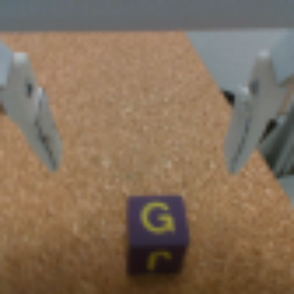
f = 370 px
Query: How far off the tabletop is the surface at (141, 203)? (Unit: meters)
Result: 0.036
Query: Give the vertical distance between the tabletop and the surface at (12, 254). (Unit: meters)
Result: 0.000
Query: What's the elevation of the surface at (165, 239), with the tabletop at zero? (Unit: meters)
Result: 0.035
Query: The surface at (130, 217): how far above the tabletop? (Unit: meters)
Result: 0.035
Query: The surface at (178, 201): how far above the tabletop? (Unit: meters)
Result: 0.036
